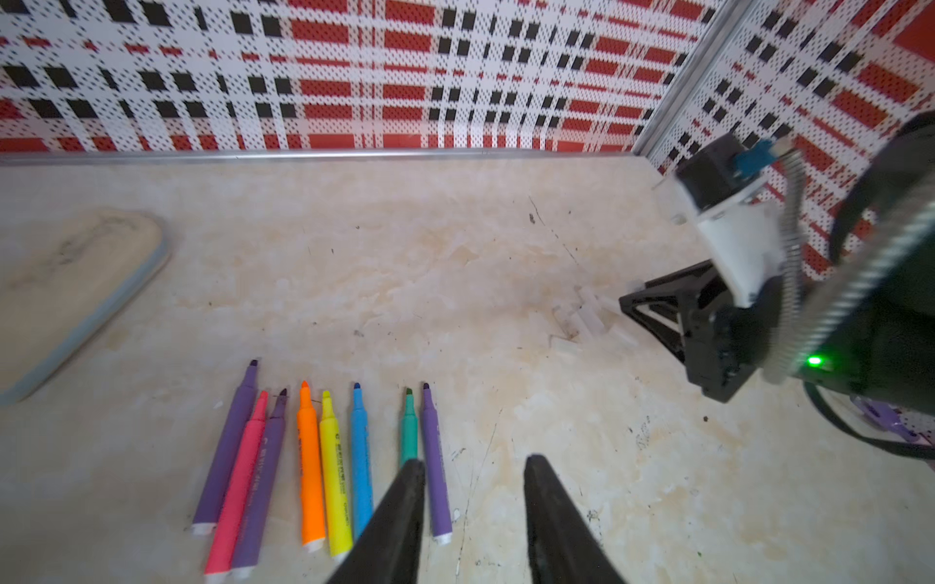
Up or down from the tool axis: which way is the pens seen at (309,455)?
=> down
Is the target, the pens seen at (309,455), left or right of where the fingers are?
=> left
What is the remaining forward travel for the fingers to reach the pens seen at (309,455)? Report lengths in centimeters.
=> 11.8 centimetres
